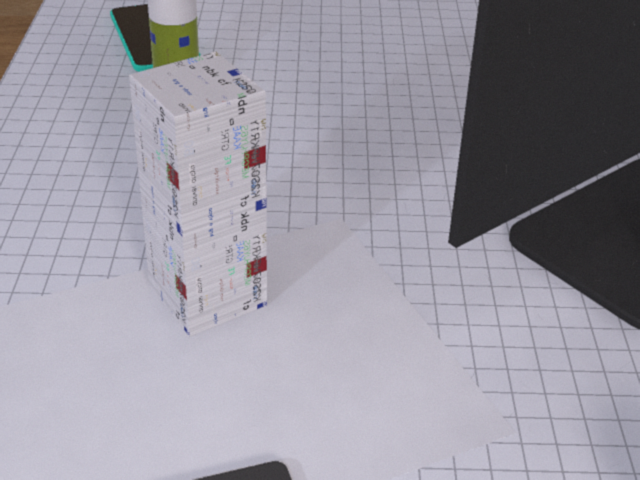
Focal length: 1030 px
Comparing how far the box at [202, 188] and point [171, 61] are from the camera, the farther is point [171, 61].
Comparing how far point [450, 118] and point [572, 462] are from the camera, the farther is point [450, 118].
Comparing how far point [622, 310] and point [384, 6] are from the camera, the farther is point [384, 6].
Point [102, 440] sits 0.71 m from the camera.
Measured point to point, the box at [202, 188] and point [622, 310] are 0.35 m apart.
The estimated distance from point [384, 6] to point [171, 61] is 0.35 m.
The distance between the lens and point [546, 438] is 0.73 m.
